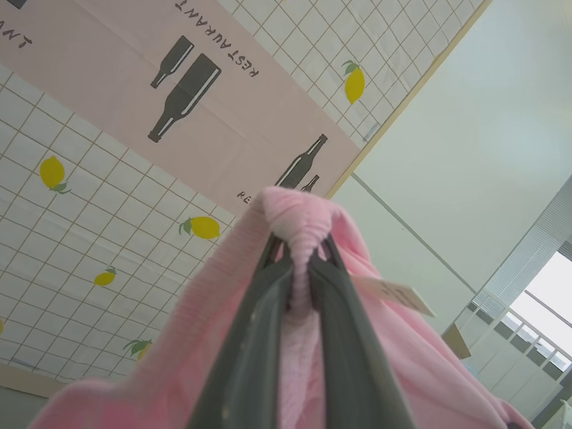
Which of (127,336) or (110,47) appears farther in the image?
(127,336)

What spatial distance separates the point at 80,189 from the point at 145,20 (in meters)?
0.326

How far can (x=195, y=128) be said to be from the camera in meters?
0.562

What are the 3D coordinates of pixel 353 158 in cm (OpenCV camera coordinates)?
(16.5, -13.9, 70.1)

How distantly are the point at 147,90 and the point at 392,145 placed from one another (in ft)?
1.944

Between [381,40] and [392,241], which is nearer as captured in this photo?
[381,40]

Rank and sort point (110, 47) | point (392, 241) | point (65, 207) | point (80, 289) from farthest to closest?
point (392, 241) → point (80, 289) → point (65, 207) → point (110, 47)

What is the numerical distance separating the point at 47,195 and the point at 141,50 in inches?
12.44

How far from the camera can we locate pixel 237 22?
0.521 meters

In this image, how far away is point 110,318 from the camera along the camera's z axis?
645 millimetres

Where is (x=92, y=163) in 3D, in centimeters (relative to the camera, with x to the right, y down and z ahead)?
(-35.8, -9.5, 52.9)

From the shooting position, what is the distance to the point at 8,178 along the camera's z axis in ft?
1.632

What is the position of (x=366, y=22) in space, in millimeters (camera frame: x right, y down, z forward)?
(172, -413, 598)

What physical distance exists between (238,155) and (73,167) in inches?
11.97

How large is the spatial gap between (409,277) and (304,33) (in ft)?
2.656

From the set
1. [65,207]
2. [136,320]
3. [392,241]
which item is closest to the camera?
[65,207]

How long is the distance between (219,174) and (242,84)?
0.610 ft

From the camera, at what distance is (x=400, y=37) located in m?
0.633

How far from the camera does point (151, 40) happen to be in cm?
49.0

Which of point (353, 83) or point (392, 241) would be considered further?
point (392, 241)

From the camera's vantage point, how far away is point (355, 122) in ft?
2.192

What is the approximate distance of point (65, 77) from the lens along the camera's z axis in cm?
47.1

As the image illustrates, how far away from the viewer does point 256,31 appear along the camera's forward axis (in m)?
0.537
